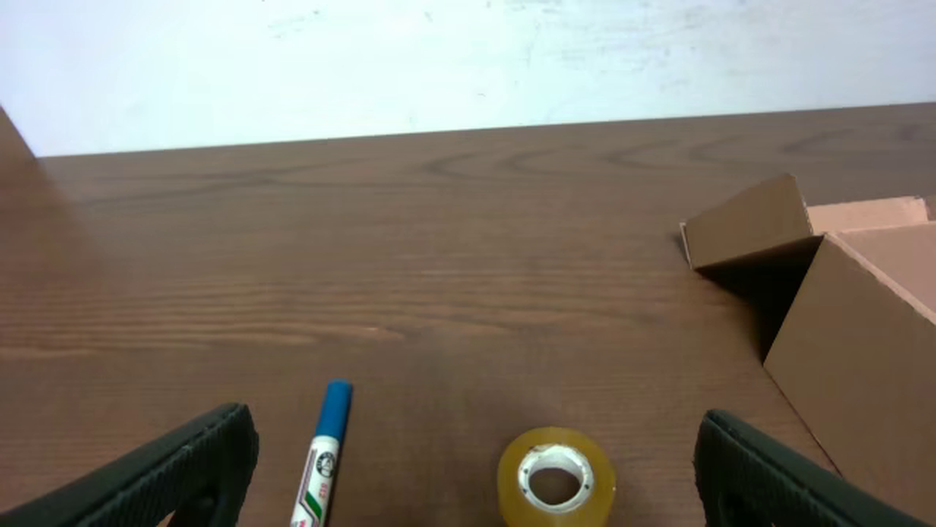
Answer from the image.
If the arms must not cross, with one working from the image's left and the other from its right, which object goes to the left arm, the tape at pixel [550, 448] or the blue marker at pixel [332, 409]?
A. the blue marker B. the tape
A
If the wrist camera rolled 180 degrees about its lens axis, on which side of the tape at pixel [550, 448] would the blue marker at pixel [332, 409] appear, right or left?
A. right B. left
A
